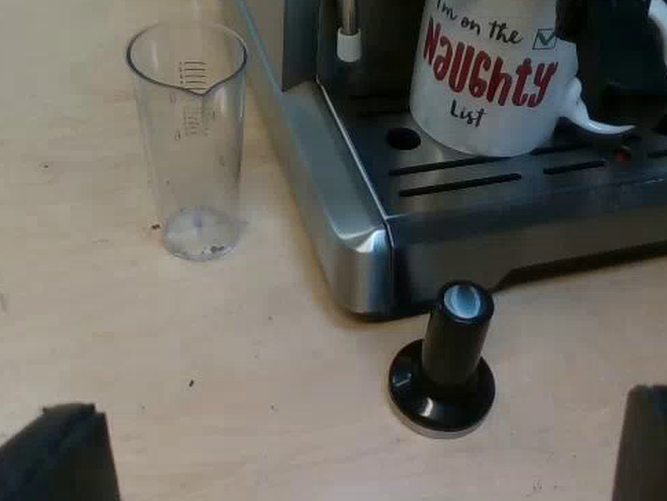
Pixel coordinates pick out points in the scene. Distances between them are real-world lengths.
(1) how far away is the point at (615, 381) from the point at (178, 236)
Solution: about 9.0 in
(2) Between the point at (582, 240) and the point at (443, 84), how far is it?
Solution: about 4.2 in
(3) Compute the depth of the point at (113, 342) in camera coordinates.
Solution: about 15.6 in
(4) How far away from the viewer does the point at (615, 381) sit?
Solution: about 15.9 in
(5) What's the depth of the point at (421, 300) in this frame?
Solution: about 16.3 in
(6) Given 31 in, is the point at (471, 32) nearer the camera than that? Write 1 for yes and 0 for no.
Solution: 1
